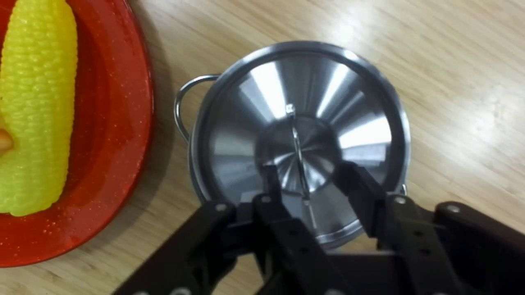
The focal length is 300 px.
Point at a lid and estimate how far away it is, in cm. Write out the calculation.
Location: (301, 110)
Edge pixels: (205, 97), (405, 174)
Size in pixels = √((405 - 205)² + (174 - 97)²) = 214 px
True size ≈ 12.2 cm
Distance from the camera = focal length · true size / size in pixels = 300 · 12.2 / 214 = 17.1 cm
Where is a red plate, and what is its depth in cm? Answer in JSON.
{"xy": [113, 99], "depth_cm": 21.1}
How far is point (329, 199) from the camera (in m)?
0.179
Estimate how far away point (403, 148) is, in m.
0.171
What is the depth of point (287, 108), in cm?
17.0
